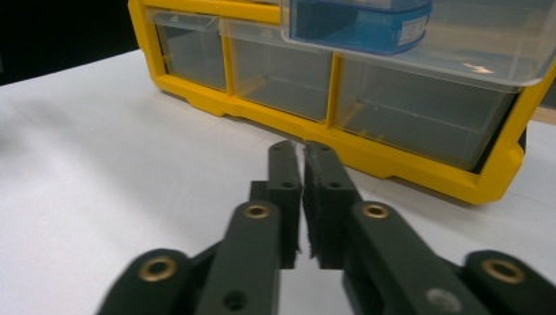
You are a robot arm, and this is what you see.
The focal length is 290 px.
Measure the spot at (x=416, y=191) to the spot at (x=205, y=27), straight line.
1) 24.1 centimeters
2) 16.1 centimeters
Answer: 1
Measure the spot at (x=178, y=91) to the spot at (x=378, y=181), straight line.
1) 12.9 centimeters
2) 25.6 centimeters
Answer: 2
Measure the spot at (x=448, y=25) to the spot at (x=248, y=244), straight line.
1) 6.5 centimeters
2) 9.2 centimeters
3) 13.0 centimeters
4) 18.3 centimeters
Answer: 4
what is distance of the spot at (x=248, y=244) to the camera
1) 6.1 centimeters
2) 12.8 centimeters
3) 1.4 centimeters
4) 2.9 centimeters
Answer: 1
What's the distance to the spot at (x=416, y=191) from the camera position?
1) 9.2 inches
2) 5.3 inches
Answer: 1
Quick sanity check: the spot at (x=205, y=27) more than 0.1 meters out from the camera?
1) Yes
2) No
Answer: 1
